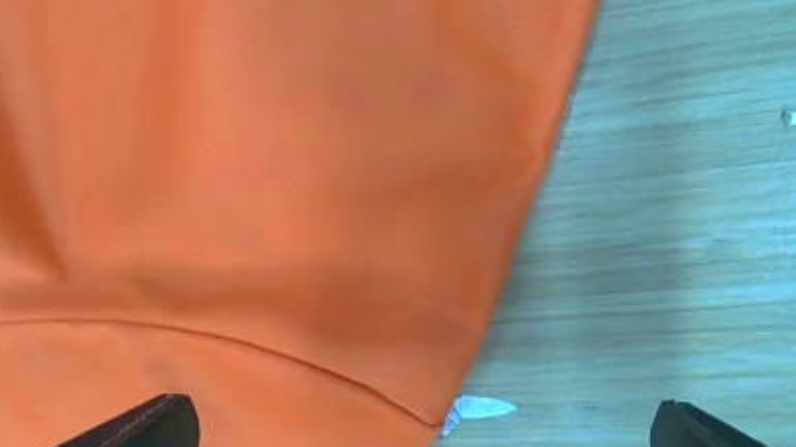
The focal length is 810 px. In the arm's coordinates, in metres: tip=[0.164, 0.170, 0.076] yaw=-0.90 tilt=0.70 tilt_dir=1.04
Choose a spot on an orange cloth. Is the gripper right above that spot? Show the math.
Orange cloth: pixel (148, 113)
Going straight down, the gripper lands at: (493, 338)
Offset right in the picture ≈ -0.097 m
Offset up in the picture ≈ 0.056 m
Picture right, in the arm's axes = (cos(yaw), sin(yaw)) = (cos(-0.90), sin(-0.90)) = (0.622, -0.783)
Picture up, in the arm's axes = (-sin(yaw), cos(yaw)) = (0.783, 0.622)
Move = offset right × picture right + offset up × picture up = -0.097 × (0.622, -0.783) + 0.056 × (0.783, 0.622) = (-0.016, 0.111) m
New position = tip + move = (0.164, 0.170) + (-0.016, 0.111) = (0.148, 0.281) m
Length of the move = √((-0.016)² + 0.111²) = 0.112 m
Lined up (within 0.02 m)? 0.112 ≥ 0.02, so no
